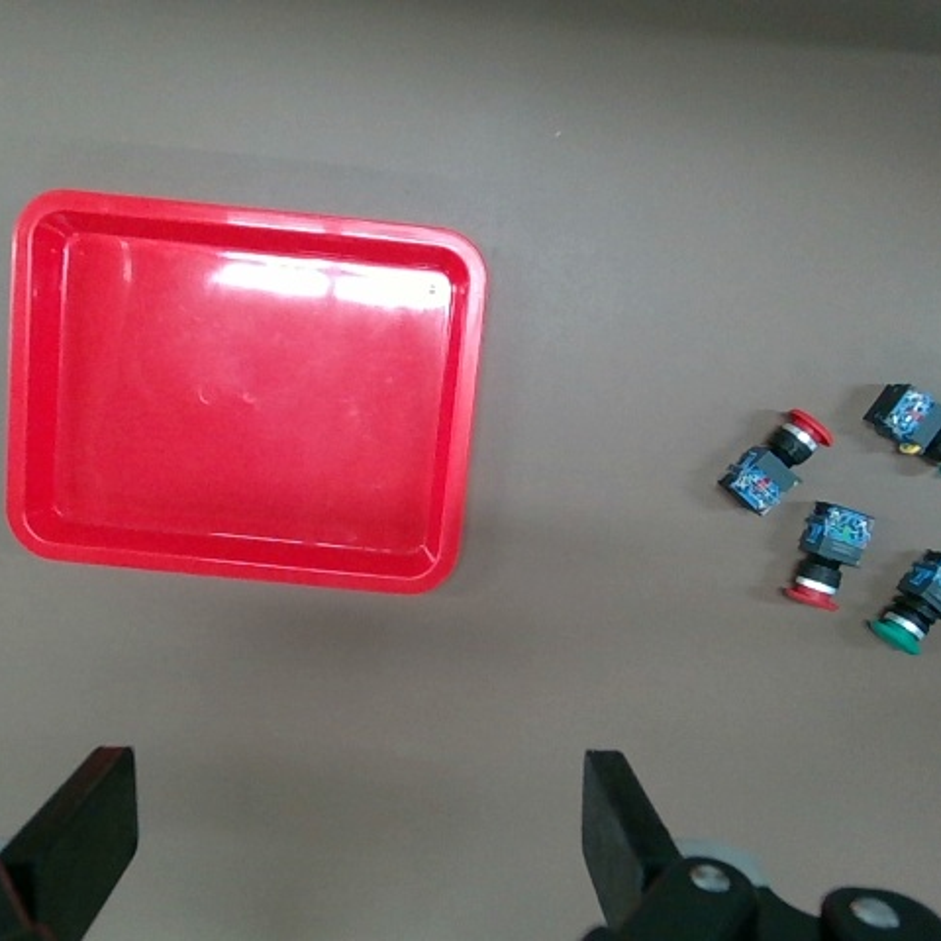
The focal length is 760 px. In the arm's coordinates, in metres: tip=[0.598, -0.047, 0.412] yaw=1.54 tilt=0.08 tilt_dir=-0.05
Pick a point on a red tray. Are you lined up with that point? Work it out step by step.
Red tray: at (247, 393)
Where the gripper would land: (397, 469)
Error right in the image ~ -0.111 m
Error up in the image ~ 0.060 m
Image right, in the arm's axes = (cos(yaw), sin(yaw)) = (cos(1.54), sin(1.54)) = (0.031, 1.000)
Image up, in the arm's axes = (-sin(yaw), cos(yaw)) = (-1.000, 0.031)
Move = error right * image right + error up * image up = -0.111 * (0.031, 1.000) + 0.060 * (-1.000, 0.031) = (-0.063, -0.109) m
New position = tip + move = (0.598, -0.047) + (-0.063, -0.109) = (0.535, -0.156) m
Length of the move = sqrt((-0.063)**2 + (-0.109)**2) = 0.126 m
Lined up (within 0.02 m)? 0.126 >= 0.02, so no
